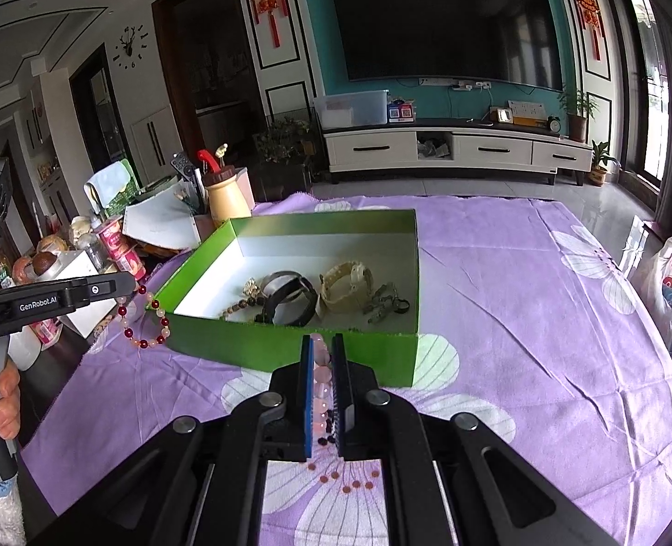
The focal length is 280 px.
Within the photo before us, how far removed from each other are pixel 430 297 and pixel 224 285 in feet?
0.93

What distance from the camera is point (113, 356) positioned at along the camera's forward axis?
297 millimetres

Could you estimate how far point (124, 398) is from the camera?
9.54 inches

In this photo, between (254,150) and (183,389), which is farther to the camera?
(254,150)

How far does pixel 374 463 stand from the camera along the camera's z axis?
18.1cm

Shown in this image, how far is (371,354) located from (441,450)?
0.15 meters

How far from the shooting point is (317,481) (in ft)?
0.57

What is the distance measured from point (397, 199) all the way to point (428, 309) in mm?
311

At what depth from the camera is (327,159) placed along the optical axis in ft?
6.11

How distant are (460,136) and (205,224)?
66.50 inches

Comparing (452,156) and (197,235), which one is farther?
(452,156)

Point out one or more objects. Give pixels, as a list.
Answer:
- pink bracelet (321, 387)

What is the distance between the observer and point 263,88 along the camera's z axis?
1823 mm

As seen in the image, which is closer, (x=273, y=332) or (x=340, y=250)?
(x=273, y=332)

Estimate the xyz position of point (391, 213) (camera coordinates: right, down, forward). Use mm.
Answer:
(71, -75, 352)

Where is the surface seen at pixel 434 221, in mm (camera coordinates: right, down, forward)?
(168, -88, 461)

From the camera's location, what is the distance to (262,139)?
1.83 metres

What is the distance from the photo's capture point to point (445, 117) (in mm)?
1756
